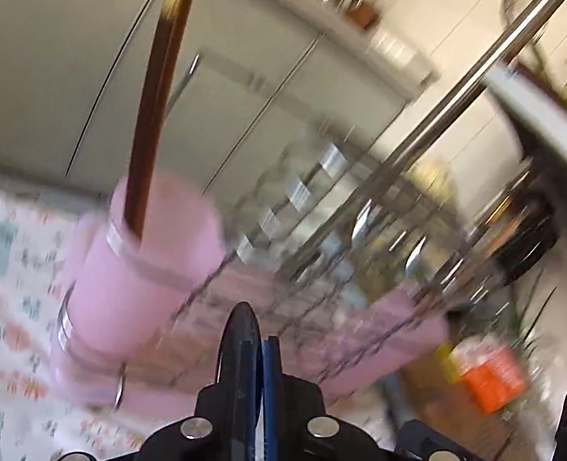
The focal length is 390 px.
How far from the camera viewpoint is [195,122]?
955 mm

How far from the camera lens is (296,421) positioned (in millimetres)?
82

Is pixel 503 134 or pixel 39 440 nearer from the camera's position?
pixel 39 440

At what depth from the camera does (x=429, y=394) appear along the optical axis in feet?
1.587

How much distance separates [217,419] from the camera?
0.082 metres

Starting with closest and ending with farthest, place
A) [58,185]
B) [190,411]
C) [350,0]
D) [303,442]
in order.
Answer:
[303,442] < [190,411] < [58,185] < [350,0]

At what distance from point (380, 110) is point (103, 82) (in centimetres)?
76.3

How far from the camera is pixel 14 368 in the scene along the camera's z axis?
21.4 centimetres

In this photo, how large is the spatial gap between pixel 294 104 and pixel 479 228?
567mm

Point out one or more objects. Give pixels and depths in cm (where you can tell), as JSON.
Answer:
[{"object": "orange package", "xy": [493, 378], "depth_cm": 55.4}, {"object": "wire dish rack", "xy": [340, 239]}, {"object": "pink tray", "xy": [385, 340], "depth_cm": 28.8}, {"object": "black spoon", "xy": [242, 334], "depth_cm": 12.2}, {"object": "cup", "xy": [143, 270], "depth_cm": 16.4}]

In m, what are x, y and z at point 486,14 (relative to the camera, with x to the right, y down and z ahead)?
(0.620, -0.655, 0.933)

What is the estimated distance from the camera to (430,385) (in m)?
0.500

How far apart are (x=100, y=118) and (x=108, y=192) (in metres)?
0.251

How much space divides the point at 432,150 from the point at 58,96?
96.9 centimetres

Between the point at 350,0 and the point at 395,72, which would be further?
the point at 350,0

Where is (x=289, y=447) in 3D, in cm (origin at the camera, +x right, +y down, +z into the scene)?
(0.2, 4.6, 7.4)

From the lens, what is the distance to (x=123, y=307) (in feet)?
0.614

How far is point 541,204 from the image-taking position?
24.71 inches
